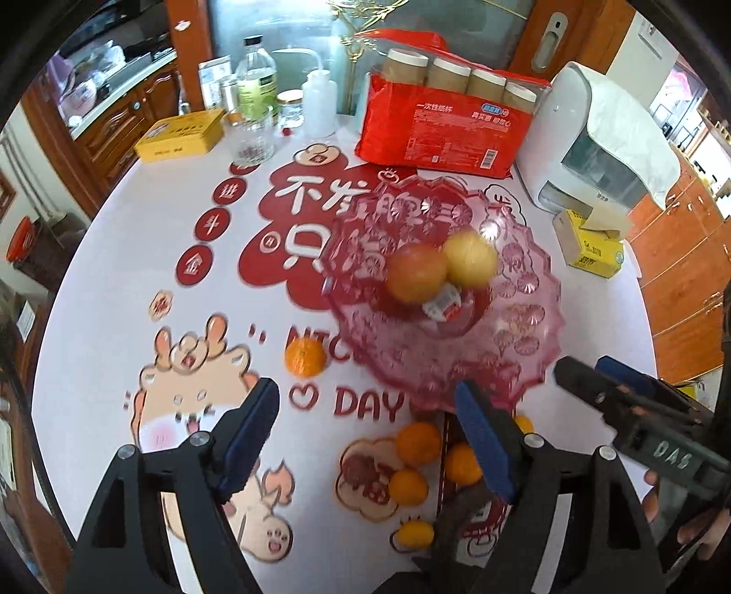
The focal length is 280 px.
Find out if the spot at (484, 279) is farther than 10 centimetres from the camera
Yes

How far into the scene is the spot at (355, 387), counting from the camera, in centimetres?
Roughly 28.1 centimetres

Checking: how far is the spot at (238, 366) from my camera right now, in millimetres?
Roughly 273 millimetres

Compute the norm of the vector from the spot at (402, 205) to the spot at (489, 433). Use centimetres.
Roughly 29.5 centimetres

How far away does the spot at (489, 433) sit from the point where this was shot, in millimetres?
Roughly 79 millimetres

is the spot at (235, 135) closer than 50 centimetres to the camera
Yes

